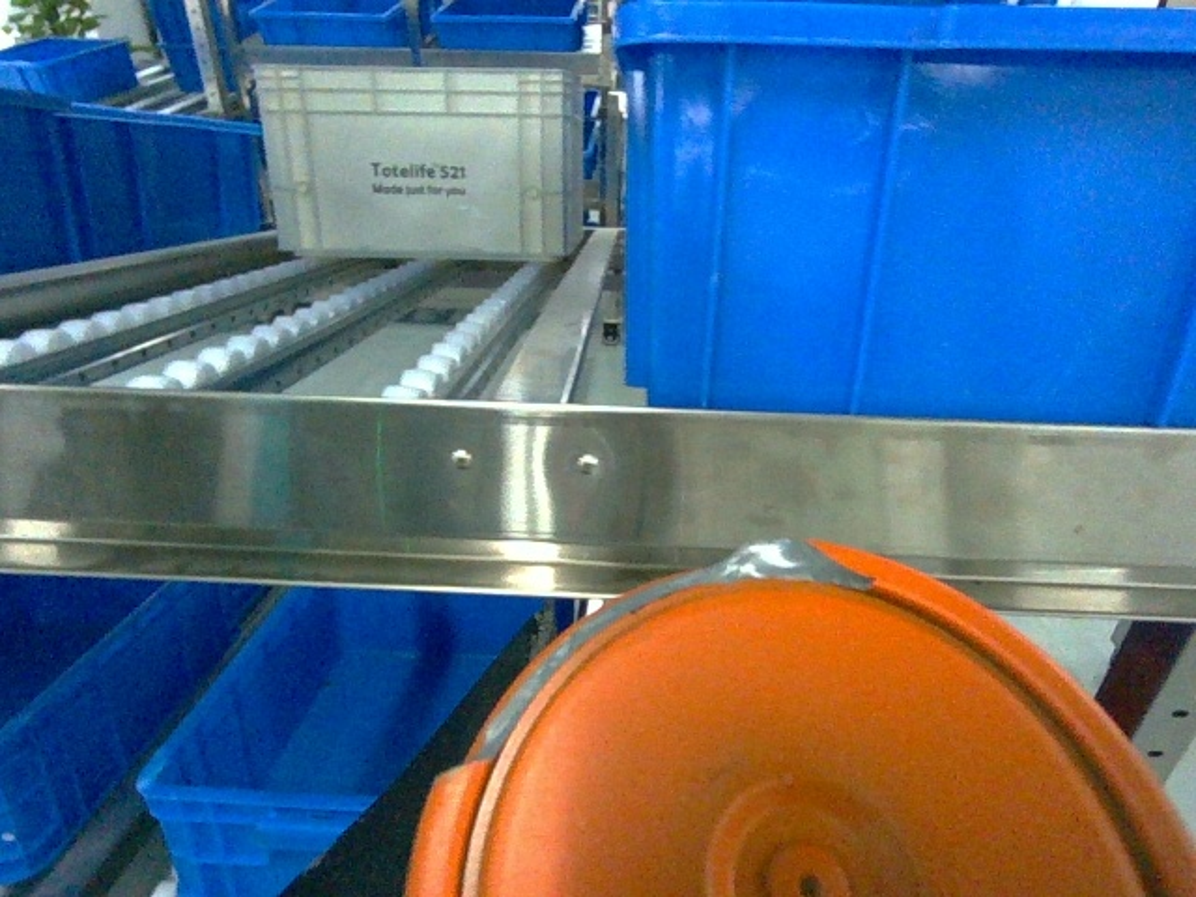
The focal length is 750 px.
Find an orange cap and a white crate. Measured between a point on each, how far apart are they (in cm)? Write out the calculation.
Orange cap: at (754, 737), depth ≈ 10.0 cm
White crate: at (413, 163), depth ≈ 92.5 cm
Gap across the image ≈ 48.8 cm
Depth gap = 92.5 - 10.0 = 82.5 cm
Straight-line distance = sqrt(gap across the image^2 + depth gap^2) = sqrt(48.8^2 + 82.5^2) = 95.9 cm
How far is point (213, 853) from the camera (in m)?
0.63
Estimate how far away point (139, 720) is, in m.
0.84
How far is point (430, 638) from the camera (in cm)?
102.0
